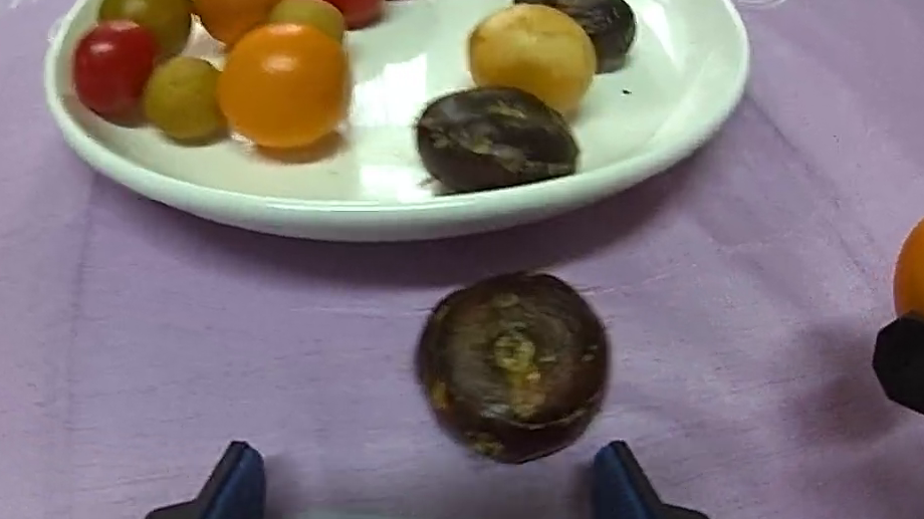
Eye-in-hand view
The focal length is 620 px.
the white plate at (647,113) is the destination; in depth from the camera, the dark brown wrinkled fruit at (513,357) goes farther
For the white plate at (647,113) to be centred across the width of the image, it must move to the left.
